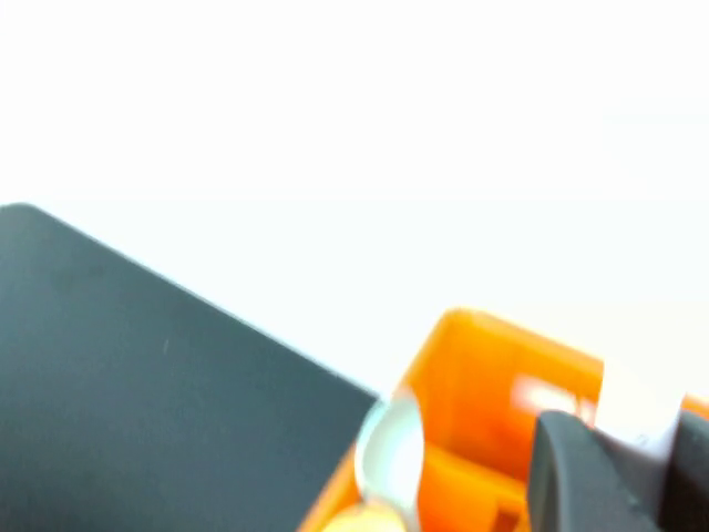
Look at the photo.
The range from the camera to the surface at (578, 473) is 0.093 m.
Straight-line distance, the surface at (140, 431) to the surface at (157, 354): 0.061 m.
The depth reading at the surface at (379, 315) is 0.445 m.
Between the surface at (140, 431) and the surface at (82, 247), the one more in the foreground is the surface at (140, 431).
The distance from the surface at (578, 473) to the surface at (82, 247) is 0.515 m.
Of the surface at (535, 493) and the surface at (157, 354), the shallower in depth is the surface at (535, 493).
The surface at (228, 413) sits 0.429 m from the camera.
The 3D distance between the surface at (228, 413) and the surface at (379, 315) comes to 0.116 m.
